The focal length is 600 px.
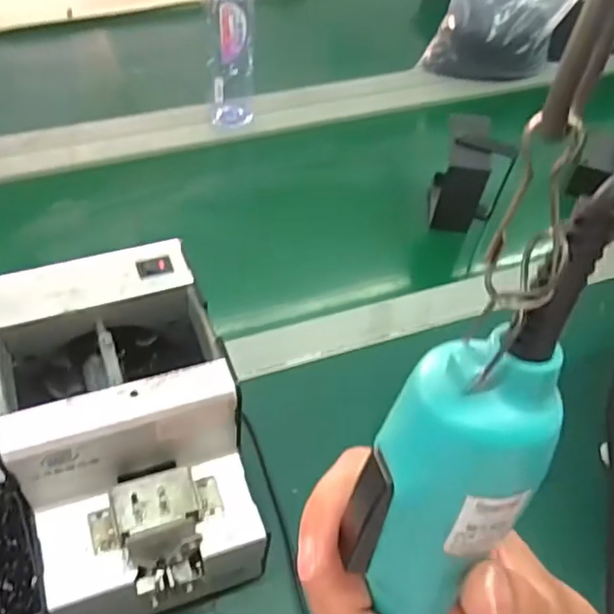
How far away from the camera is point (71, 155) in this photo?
69.8 centimetres

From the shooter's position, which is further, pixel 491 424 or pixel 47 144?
pixel 47 144

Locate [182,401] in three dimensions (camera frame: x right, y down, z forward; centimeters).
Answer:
(-6.5, 4.9, 30.2)

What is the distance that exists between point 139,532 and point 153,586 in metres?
0.035

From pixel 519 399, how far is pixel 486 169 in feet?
1.595

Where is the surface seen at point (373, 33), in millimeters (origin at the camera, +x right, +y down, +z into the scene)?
(138, -586, 1331)

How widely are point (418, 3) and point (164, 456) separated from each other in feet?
3.933

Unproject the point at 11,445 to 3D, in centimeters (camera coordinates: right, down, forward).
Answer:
(-14.4, 6.7, 27.7)

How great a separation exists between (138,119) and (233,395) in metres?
0.536

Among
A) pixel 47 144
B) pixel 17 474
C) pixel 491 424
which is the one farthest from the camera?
pixel 47 144

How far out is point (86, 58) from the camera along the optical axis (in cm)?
140.0

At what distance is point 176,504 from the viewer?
12.14 inches

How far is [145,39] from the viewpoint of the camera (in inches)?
56.40

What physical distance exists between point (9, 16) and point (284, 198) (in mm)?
733

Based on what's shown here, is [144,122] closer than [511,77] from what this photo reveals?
Yes

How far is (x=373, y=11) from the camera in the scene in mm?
1303

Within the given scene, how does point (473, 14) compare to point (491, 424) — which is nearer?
point (491, 424)

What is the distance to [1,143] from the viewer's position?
66.4cm

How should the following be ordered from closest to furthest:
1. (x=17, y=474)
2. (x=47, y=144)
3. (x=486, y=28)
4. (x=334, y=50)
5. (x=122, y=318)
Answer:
1. (x=17, y=474)
2. (x=122, y=318)
3. (x=47, y=144)
4. (x=486, y=28)
5. (x=334, y=50)

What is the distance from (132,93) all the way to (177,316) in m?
1.289

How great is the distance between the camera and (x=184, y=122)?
29.19 inches

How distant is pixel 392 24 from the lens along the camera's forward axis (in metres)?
1.308

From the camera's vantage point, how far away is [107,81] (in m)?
1.451
